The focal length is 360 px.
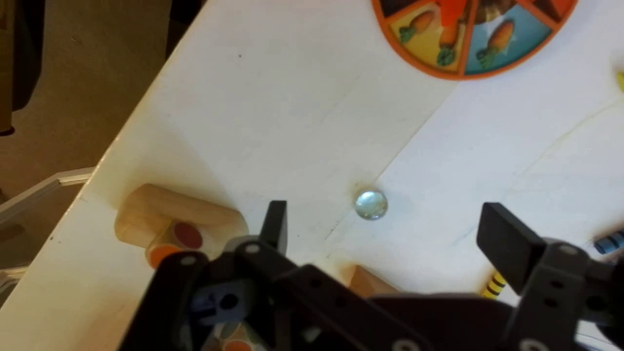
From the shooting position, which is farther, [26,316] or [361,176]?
[26,316]

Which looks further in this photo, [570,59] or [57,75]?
[57,75]

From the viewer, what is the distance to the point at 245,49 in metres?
0.171

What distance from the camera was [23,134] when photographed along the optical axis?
3.880 ft

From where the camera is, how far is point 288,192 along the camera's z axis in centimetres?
20.0

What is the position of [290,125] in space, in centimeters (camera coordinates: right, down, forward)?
(-1.2, -2.7, 18.5)

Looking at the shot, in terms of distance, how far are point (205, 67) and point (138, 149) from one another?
5.8cm

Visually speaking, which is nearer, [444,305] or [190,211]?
[444,305]

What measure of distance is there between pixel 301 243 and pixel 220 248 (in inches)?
1.93

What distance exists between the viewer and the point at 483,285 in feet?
0.747

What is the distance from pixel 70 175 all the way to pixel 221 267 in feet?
4.292

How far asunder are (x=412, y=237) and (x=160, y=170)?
5.83 inches

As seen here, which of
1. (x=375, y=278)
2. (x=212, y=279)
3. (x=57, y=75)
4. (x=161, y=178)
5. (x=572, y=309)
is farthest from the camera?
(x=57, y=75)

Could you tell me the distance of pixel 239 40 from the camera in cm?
16.9

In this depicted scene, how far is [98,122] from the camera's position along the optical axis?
120.8 cm

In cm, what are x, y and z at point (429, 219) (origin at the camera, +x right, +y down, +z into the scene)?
(6.7, 2.5, 20.8)

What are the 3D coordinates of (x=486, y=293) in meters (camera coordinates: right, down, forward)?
(0.108, 0.073, 0.224)

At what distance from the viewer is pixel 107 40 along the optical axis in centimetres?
109.1

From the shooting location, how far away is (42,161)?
48.34 inches

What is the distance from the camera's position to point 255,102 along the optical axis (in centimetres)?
18.0

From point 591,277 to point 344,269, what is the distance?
13.3 centimetres

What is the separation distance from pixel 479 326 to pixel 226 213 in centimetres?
14.4

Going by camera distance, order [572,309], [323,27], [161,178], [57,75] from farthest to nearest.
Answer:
[57,75], [161,178], [323,27], [572,309]
